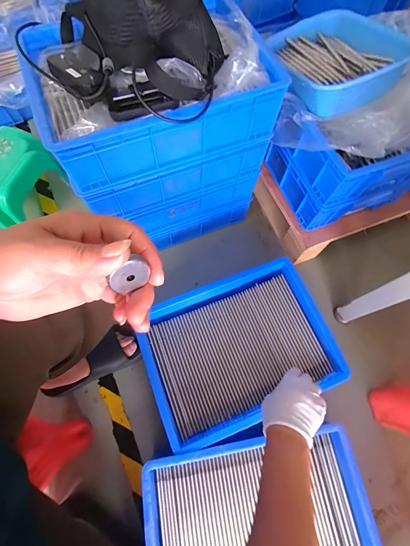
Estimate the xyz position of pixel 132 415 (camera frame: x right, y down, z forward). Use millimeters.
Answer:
(-172, 334, 617)

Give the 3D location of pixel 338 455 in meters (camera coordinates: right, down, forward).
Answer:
(0.263, 0.360, 0.521)

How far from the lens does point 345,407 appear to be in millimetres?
738

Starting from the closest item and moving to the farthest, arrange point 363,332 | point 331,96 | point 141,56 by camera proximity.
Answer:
1. point 141,56
2. point 331,96
3. point 363,332

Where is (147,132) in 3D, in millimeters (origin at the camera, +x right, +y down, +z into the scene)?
(-89, -220, 413)

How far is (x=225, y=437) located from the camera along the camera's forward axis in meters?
0.517

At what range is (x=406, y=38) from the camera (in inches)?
21.13

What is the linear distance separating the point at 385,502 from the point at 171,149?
32.86 inches

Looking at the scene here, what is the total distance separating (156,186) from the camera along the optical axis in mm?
534

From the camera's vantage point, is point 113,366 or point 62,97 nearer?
point 62,97

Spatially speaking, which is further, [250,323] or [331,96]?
[250,323]

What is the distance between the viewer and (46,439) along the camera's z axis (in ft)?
1.662

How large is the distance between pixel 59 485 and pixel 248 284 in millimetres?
606

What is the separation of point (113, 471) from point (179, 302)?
0.399 meters

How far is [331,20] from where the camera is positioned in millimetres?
608

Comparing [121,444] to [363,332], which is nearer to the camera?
[121,444]

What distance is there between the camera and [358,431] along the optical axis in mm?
683

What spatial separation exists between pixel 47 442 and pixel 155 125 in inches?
23.99

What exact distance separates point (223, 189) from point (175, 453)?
57.2 cm

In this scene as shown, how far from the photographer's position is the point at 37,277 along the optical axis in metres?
0.161

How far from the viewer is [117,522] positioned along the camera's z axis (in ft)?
1.744

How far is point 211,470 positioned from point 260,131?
676 mm

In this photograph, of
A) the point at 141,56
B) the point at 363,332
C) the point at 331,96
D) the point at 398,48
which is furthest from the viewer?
the point at 363,332
